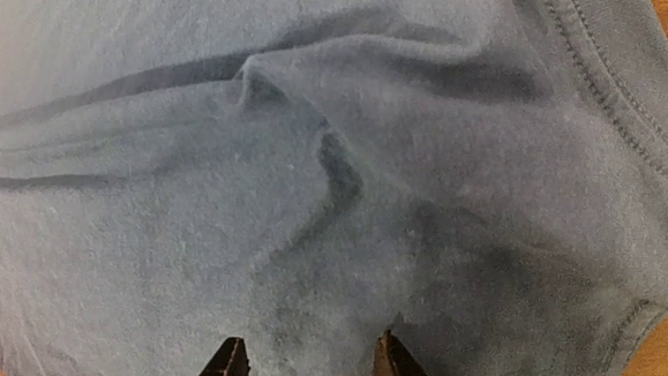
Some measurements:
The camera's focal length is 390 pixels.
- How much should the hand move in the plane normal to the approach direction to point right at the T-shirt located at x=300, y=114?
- left: 0.3 centimeters, then up: 5.0 centimeters
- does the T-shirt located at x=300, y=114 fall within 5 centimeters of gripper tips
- nope
